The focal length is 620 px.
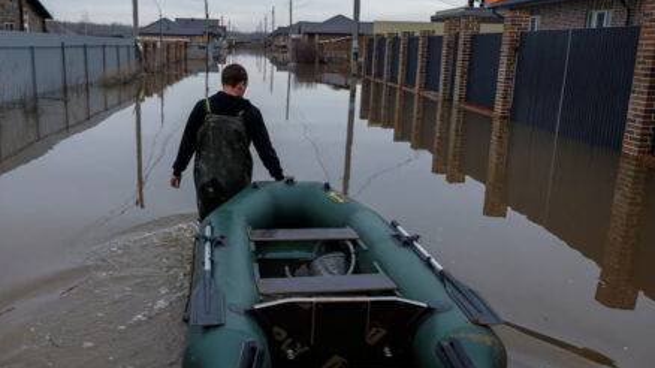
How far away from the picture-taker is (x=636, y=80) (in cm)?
988

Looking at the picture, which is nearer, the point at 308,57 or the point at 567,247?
the point at 567,247

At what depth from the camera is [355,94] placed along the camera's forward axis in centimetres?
2225

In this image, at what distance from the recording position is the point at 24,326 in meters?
3.79

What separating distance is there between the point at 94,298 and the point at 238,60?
158 feet

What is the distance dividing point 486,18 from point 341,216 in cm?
3378

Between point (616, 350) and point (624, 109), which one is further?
point (624, 109)

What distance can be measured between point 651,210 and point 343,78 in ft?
83.6

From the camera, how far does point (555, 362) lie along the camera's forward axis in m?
3.73

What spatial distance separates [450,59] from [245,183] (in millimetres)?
15835

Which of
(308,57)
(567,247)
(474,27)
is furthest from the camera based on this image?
(308,57)

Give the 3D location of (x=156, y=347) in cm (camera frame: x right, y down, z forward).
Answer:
(-104, 100, 364)

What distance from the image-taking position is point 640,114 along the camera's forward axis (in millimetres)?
9745

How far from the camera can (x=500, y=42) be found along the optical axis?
1593cm

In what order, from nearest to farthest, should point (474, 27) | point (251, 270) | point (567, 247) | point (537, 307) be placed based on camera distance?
point (251, 270) → point (537, 307) → point (567, 247) → point (474, 27)

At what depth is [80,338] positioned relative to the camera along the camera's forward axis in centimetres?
370

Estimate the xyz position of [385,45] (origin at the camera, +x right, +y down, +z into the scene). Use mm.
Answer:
(2628, -6426, 29375)

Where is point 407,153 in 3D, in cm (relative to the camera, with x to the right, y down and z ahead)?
(137, -53, 1090)

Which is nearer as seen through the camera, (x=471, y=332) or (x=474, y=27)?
(x=471, y=332)

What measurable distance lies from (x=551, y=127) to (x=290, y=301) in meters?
10.9

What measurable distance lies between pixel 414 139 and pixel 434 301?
9.36 meters

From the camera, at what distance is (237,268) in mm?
3606

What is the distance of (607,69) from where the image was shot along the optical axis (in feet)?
35.7
